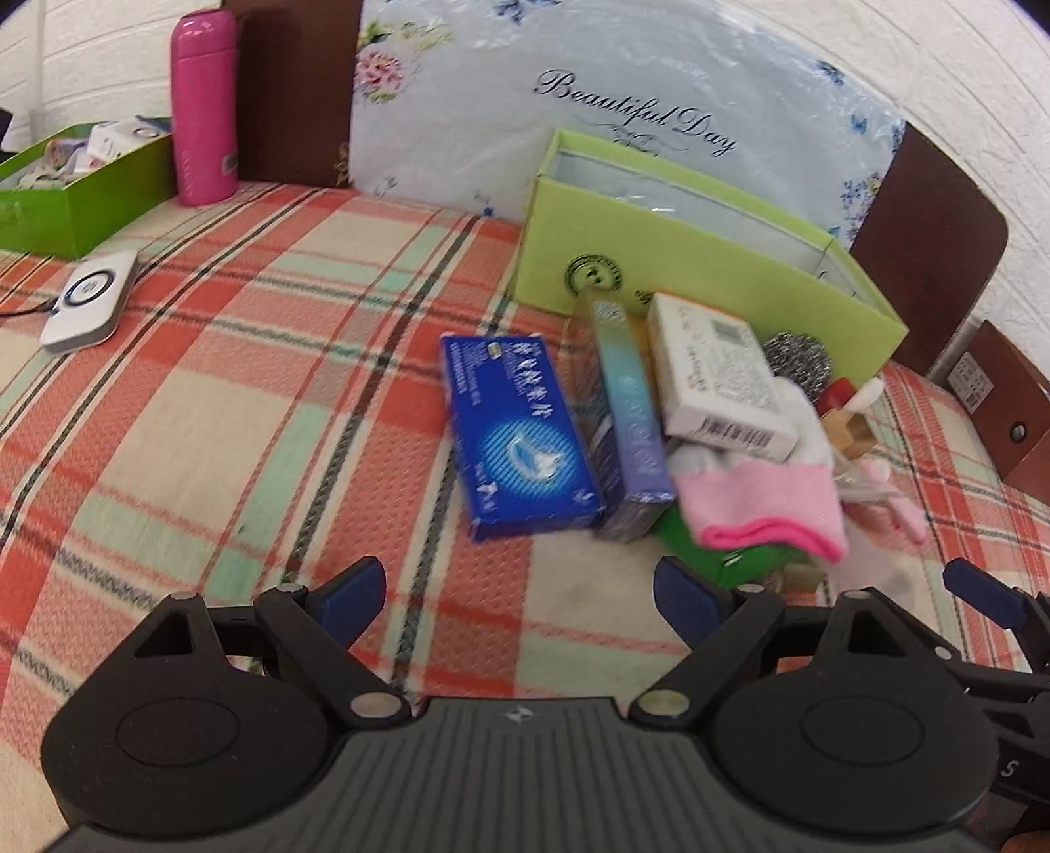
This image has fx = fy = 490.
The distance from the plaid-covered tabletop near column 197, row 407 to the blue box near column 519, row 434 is 15.8cm.
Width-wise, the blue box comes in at 5.7cm.
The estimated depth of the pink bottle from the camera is 27.8cm.
